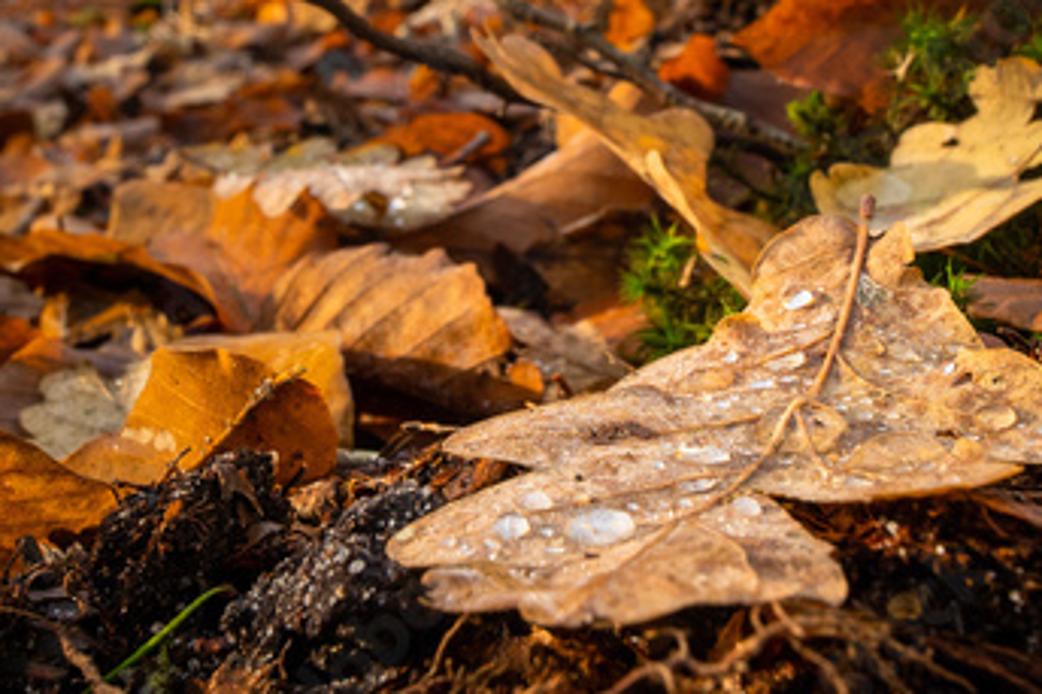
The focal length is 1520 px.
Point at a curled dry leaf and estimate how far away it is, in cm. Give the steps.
Position in the image: (740, 450)
Edges: (407, 565), (1013, 353)
Apparent span = sqrt((1013 - 407)**2 + (565 - 353)**2) = 642 px
Actual span ~ 9.5 cm
Distance = focal length * actual span / apparent span = 1520 * 9.5 / 642 = 22.5 cm
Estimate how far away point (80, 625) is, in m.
0.233
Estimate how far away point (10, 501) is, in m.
0.259
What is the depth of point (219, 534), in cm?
24.4
